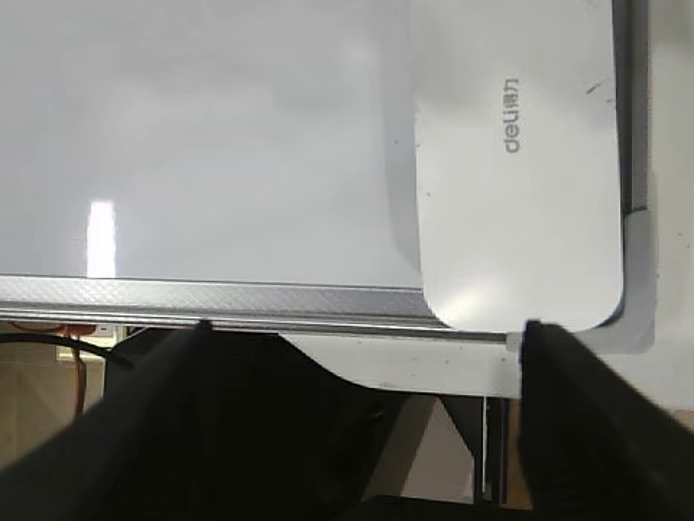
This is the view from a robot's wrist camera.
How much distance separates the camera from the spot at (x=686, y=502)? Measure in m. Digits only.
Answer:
0.07
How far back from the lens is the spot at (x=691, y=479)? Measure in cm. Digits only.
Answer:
8
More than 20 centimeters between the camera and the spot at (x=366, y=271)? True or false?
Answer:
true
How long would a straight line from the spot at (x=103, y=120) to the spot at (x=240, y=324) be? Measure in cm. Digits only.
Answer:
10
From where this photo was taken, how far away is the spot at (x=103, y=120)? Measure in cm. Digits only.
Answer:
28
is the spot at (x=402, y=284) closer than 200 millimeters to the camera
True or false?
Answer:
false
